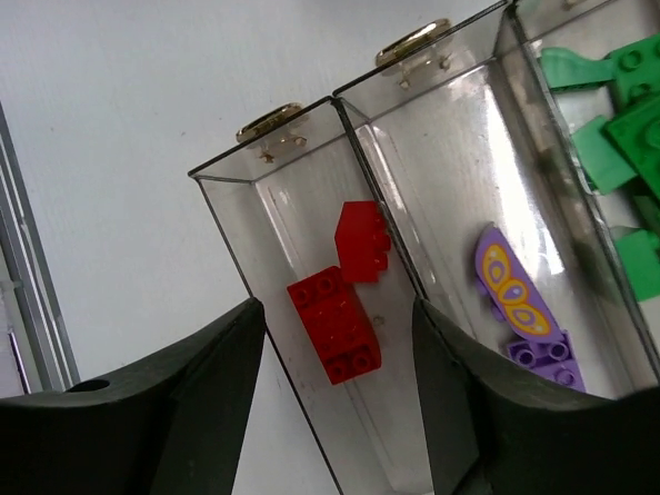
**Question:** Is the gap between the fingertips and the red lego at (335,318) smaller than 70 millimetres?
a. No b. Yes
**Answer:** a

